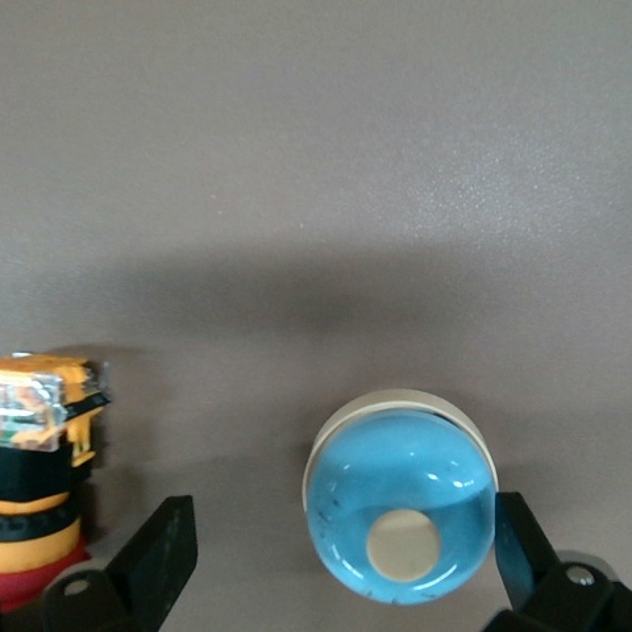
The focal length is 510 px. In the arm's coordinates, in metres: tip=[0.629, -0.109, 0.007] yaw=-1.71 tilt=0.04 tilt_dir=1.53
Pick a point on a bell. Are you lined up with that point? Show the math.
Bell: at (402, 514)
Where the gripper would land: (344, 503)
Error right in the image ≈ 0.018 m
Error up in the image ≈ 0.009 m (measured in the arm's xy plane; from this camera angle, the point appears below the landing spot)
Image right, in the arm's axes = (cos(yaw), sin(yaw)) = (cos(-1.71), sin(-1.71)) = (-0.139, -0.990)
Image up, in the arm's axes = (-sin(yaw), cos(yaw)) = (0.990, -0.139)
Move = error right × image right + error up × image up = 0.018 × (-0.139, -0.990) + 0.009 × (0.990, -0.139) = (0.006, -0.019) m
Goal = tip + move = (0.629, -0.109) + (0.006, -0.019) = (0.635, -0.128) m
Distance to move = √(0.006² + (-0.019)²) = 0.01992 m
Lined up (within 0.02 m)? 0.01992 < 0.02, so yes
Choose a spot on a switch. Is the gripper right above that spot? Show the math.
Switch: at (20, 461)
Where the gripper would land: (344, 503)
Error right in the image ≈ -0.095 m
Error up in the image ≈ 0.020 m
Image right, in the arm's axes = (cos(yaw), sin(yaw)) = (cos(-1.71), sin(-1.71)) = (-0.139, -0.990)
Image up, in the arm's axes = (-sin(yaw), cos(yaw)) = (0.990, -0.139)
Move = error right × image right + error up × image up = -0.095 × (-0.139, -0.990) + 0.020 × (0.990, -0.139) = (0.033, 0.091) m
Goal = tip + move = (0.629, -0.109) + (0.033, 0.091) = (0.662, -0.018) m
Distance to move = √(0.033² + 0.091²) = 0.097 m
Lined up (within 0.02 m)? 0.097 ≥ 0.02, so no
